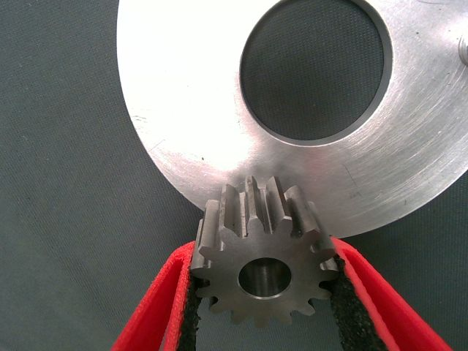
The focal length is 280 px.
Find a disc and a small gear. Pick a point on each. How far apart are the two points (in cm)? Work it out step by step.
Disc: at (368, 175), depth ≈ 10.7 cm
Small gear: at (264, 255), depth ≈ 7.6 cm
Difference across the image ≈ 4.8 cm
Depth difference = 10.7 − 7.6 = 3.1 cm
Total distance = √(difference across the image² + depth difference²) = √(4.8² + 3.1²) = 5.7 cm
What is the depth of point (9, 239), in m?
0.141
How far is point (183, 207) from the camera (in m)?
0.127
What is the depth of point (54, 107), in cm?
11.3
